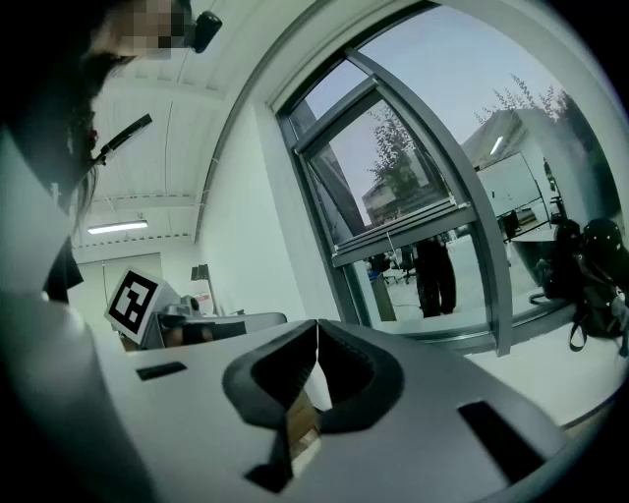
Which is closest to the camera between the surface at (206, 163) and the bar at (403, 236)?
The bar at (403, 236) is closer to the camera.
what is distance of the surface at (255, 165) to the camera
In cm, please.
Roughly 88.2cm.
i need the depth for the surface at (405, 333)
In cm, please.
Looks like 76.0cm.
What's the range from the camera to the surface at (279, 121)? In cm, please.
Roughly 104.6cm from the viewpoint.
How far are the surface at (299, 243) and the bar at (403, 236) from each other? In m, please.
Roughly 0.520m.
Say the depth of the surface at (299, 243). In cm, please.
Looks like 79.7cm.
